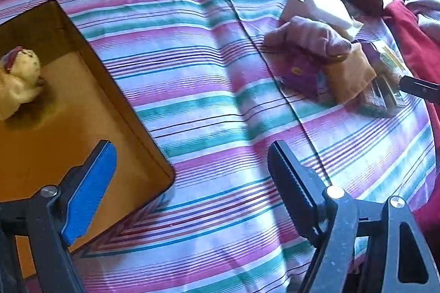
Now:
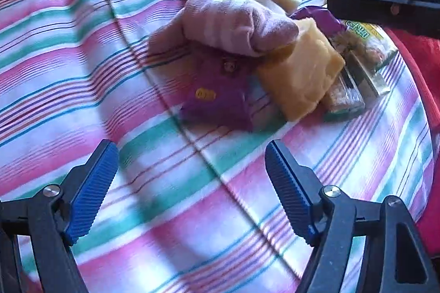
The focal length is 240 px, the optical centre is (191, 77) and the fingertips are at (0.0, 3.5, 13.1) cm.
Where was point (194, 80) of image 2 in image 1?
[290, 64]
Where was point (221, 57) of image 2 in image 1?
[306, 54]
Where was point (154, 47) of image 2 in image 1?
[266, 42]
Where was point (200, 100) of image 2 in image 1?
[294, 74]
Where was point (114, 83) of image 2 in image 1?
[240, 56]
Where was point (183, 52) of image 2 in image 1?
[281, 49]
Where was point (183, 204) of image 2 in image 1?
[277, 129]
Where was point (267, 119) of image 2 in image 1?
[325, 99]
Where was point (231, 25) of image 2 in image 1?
[316, 36]
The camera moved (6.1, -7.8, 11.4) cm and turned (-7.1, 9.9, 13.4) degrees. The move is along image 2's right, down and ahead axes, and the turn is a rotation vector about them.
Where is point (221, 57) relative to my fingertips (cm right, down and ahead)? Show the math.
Same point in image 1: (306, 54)
Lens distortion: too large to triangulate
Estimated depth: about 18.0 cm
Right of the camera = (x - centre x) * depth / focal length = (221 - 191) * 18.0 / 240 = 2.2 cm
Down from the camera = (y - centre y) * depth / focal length = (57 - 77) * 18.0 / 240 = -1.5 cm
Offset = (right, down, depth) - fingertips = (2.2, -1.5, 18.0) - (0.0, 3.5, 13.1) = (2.2, -5.0, 4.9) cm
Is that point where the fingertips would close? no
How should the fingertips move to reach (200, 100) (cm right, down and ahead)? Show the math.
Same point in image 1: (294, 74)
Lens distortion: small
Without the rotation = (294, 74) rotated by (7.1, -9.9, -13.4) degrees = (243, 27)
Shift in y = 27 - 100 = -73 px
Pixels from centre = 27 - 77 = -50 px
Depth = (focal length * move down - pixels from centre * move ahead) / shift = (240 * (-7.8) - (-50) * 11.4) / (-73) = (-1872 - (-570)) / (-73) = -1302 / (-73) = 17.8 cm
Right of the camera = (x - centre x) * depth / focal length = (200 - 191) * 17.8 / 240 = 0.7 cm
Down from the camera = (y - centre y) * depth / focal length = (100 - 77) * 17.8 / 240 = 1.7 cm
Offset = (right, down, depth) - fingertips = (0.7, 1.7, 17.8) - (0.0, 3.5, 13.1) = (0.7, -1.8, 4.7) cm
Is that point where the fingertips would close? no
